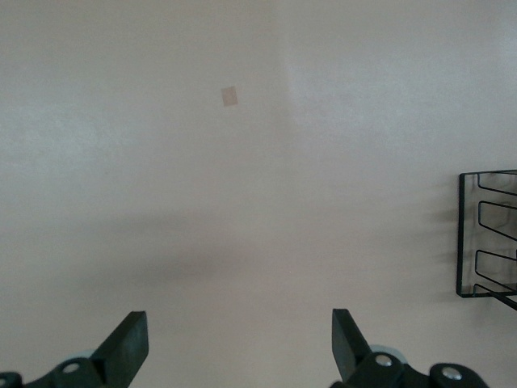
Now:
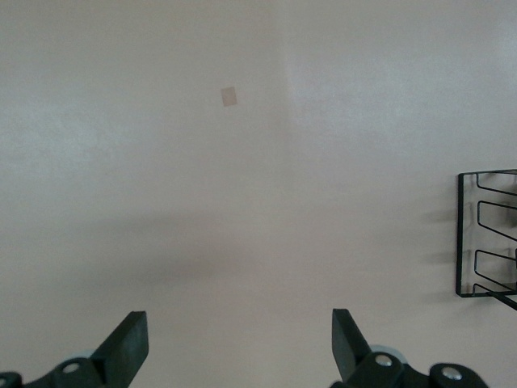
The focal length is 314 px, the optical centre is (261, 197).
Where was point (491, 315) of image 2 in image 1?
[492, 315]
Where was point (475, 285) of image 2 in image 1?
[475, 285]
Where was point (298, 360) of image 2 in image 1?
[298, 361]
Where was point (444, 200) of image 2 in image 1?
[445, 200]
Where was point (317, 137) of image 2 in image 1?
[317, 137]
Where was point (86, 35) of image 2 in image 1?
[86, 35]
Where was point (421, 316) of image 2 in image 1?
[421, 316]
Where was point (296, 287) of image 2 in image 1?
[297, 287]
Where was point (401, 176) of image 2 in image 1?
[402, 176]
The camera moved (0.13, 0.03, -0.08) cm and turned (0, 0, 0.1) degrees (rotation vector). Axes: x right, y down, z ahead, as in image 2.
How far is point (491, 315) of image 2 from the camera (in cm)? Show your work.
Same point in image 1: (492, 315)
Lens distortion: small
Without the rotation = (492, 315) rotated by (0, 0, -0.1) degrees = (492, 315)
Parallax in x = 492 - 491 = 1 px, too small to triangulate
Depth ~ 58.2 cm
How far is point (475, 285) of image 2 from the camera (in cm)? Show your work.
Same point in image 1: (475, 285)
Lens distortion: small
Without the rotation = (475, 285) rotated by (0, 0, -0.1) degrees = (475, 285)
Parallax in x = 475 - 475 = 0 px, too small to triangulate
Depth ~ 57.1 cm
